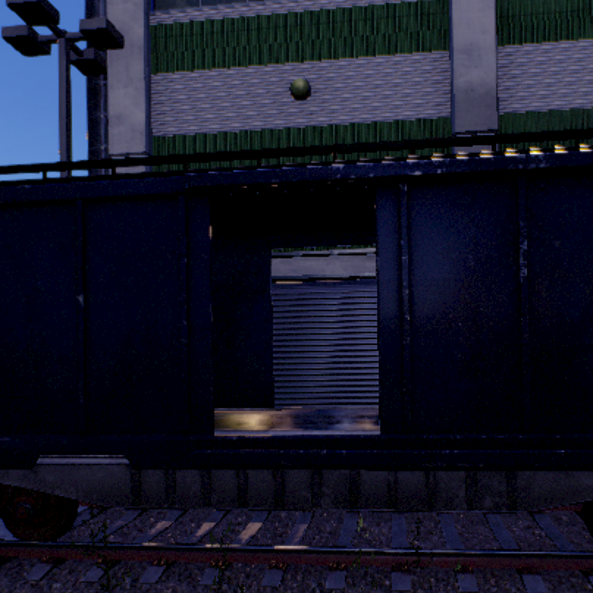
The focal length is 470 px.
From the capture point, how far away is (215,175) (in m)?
5.88

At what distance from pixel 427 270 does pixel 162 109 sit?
9.17 metres

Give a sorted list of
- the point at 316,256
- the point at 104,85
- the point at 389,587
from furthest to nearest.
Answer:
the point at 104,85 → the point at 316,256 → the point at 389,587

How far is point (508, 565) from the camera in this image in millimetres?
5053

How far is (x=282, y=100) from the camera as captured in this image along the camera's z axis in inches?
456

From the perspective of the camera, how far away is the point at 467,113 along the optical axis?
1044cm

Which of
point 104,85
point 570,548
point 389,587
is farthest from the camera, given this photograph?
point 104,85

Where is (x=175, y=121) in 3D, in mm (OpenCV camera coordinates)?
(-2762, -4058, 12076)

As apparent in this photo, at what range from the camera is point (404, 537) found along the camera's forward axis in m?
6.30

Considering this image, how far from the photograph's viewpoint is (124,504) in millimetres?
5973

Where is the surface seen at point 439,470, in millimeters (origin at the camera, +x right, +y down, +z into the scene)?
(1651, 2000, 5046)

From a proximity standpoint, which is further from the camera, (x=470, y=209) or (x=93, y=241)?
(x=93, y=241)

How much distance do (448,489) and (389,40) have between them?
10.1 meters

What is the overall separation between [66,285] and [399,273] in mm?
4152

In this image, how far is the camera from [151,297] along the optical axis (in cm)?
605

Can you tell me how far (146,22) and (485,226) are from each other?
10536 millimetres

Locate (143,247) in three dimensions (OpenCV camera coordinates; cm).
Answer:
(-184, -56, 615)

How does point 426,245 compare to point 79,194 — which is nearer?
point 426,245

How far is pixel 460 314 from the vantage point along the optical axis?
17.2 ft

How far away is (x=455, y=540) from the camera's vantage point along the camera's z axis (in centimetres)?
608

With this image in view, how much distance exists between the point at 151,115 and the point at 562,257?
33.7ft

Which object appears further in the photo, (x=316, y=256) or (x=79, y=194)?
(x=316, y=256)

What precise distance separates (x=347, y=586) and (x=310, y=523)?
2.14 meters
